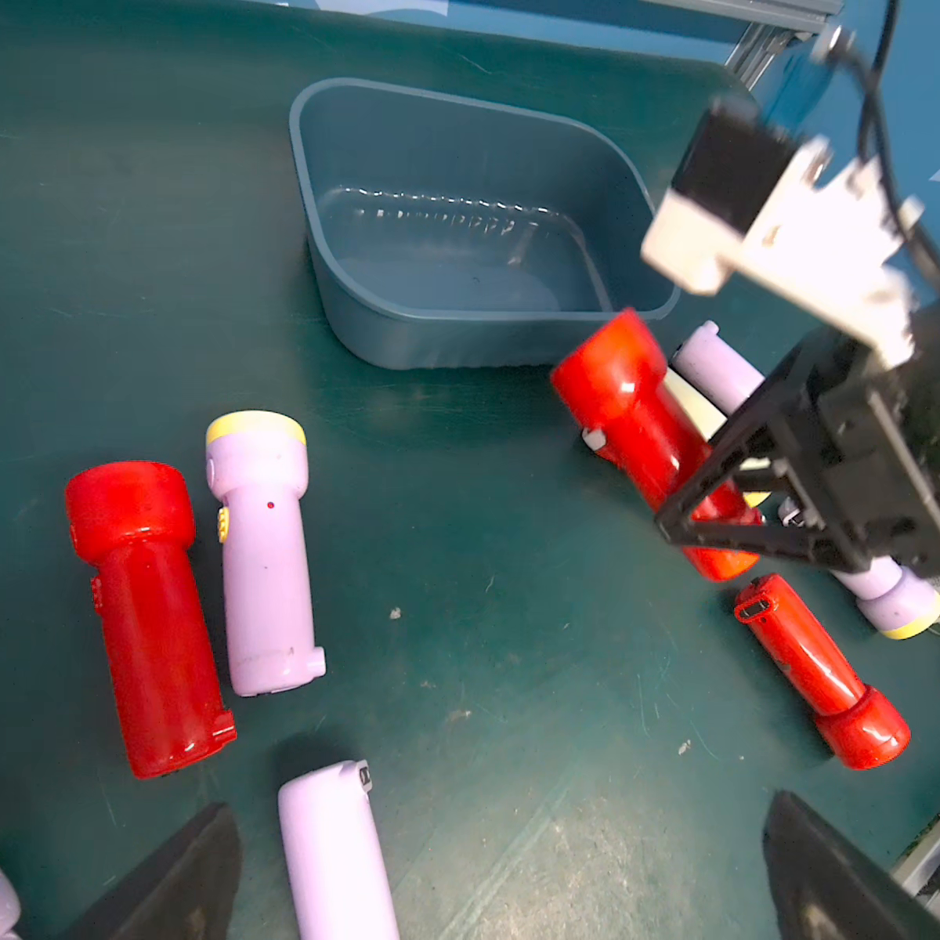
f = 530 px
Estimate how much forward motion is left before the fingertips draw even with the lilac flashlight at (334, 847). I'd say 62 mm.
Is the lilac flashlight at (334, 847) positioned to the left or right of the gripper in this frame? Should be left.
